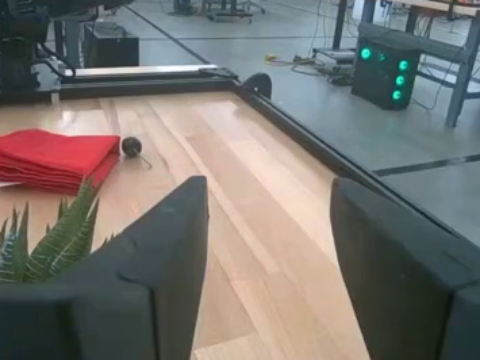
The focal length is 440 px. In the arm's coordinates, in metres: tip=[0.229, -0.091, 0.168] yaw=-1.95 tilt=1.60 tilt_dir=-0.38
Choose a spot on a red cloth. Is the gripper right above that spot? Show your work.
Red cloth: at (41, 159)
Where the gripper would land: below the picture
Offset right in the picture ≈ -0.202 m
Offset up in the picture ≈ 0.335 m
Picture right, in the arm's axes = (cos(yaw), sin(yaw)) = (cos(-1.95), sin(-1.95)) = (-0.370, -0.929)
Picture up, in the arm's axes = (-sin(yaw), cos(yaw)) = (0.929, -0.370)
Move = offset right * picture right + offset up * picture up = -0.202 * (-0.370, -0.929) + 0.335 * (0.929, -0.370) = (0.386, 0.064) m
Goal = tip + move = (0.229, -0.091) + (0.386, 0.064) = (0.615, -0.027) m
Length of the move = sqrt(0.386^2 + 0.064^2) = 0.391 m
Lined up (within 0.02 m)? 0.391 >= 0.02, so no
